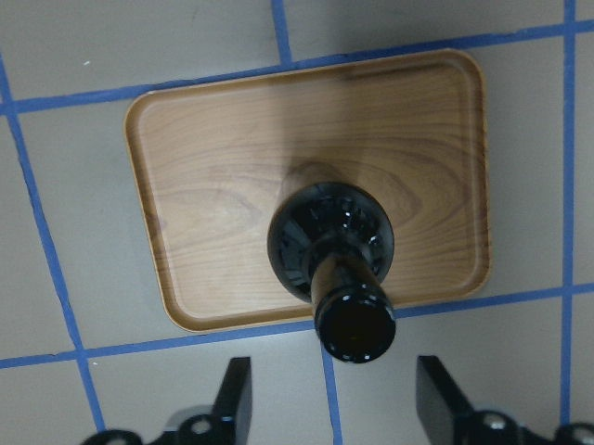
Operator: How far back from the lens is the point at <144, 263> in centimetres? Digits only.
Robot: 40.5
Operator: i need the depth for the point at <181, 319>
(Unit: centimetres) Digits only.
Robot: 41.6
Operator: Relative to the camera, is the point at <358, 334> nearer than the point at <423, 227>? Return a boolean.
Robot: True
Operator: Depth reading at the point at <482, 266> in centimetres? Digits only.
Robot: 40.8
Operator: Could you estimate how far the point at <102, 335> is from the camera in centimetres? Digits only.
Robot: 42.1
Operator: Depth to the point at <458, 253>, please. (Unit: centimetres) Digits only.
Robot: 40.6
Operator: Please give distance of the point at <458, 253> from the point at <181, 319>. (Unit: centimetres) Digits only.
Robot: 27.3
